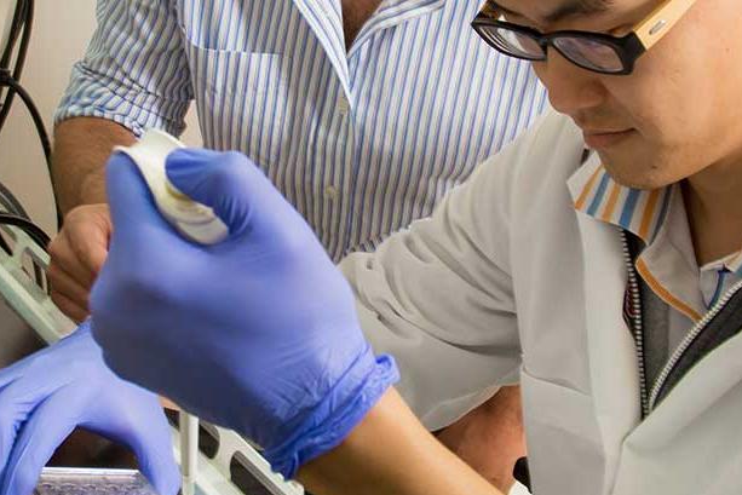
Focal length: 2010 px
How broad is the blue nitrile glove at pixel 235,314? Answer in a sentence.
Width-wise, the blue nitrile glove at pixel 235,314 comes in at 102 mm.

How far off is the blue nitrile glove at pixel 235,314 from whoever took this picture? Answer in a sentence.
In this image, the depth of the blue nitrile glove at pixel 235,314 is roughly 905 mm.

